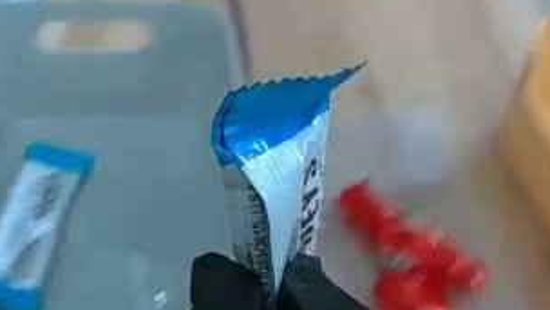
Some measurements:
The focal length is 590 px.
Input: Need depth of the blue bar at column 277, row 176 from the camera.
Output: Roughly 9.8 centimetres
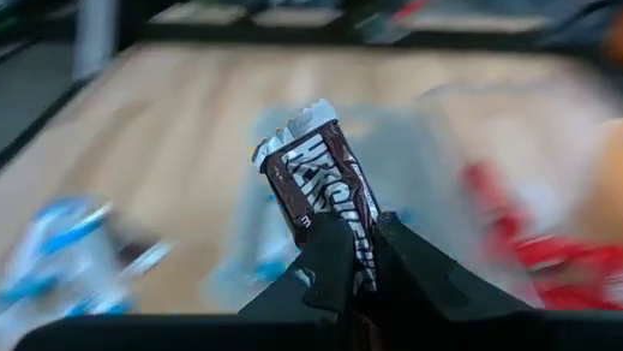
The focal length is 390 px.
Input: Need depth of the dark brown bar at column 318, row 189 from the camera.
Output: Roughly 10.3 centimetres
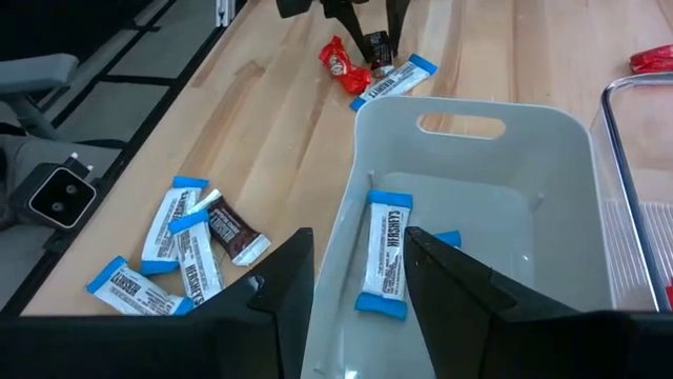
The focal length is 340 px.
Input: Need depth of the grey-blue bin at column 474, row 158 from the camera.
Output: Roughly 25.3 centimetres
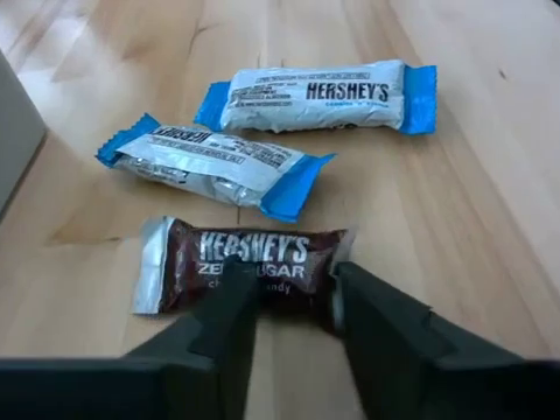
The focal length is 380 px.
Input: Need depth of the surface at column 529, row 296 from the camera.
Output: Roughly 10.2 centimetres
